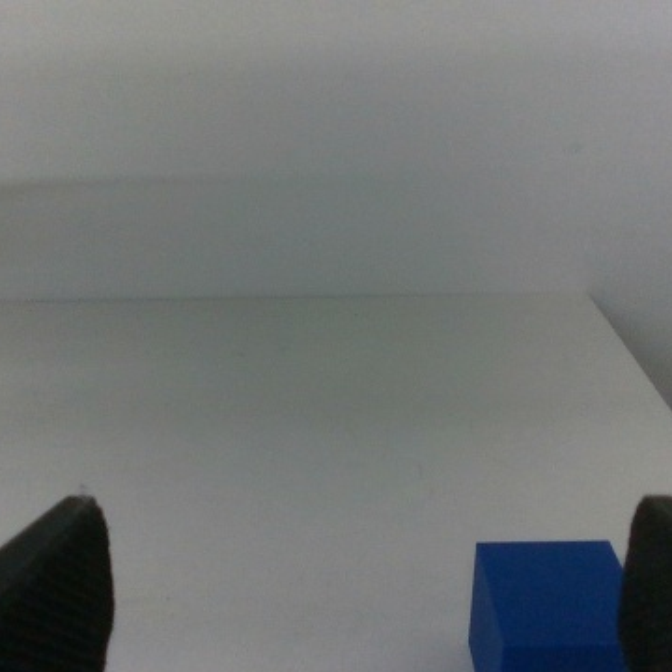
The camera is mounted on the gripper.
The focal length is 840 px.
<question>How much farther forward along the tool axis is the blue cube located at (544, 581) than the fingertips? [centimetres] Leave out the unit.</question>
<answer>14.4</answer>
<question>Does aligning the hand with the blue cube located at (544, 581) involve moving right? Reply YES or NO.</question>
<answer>YES</answer>
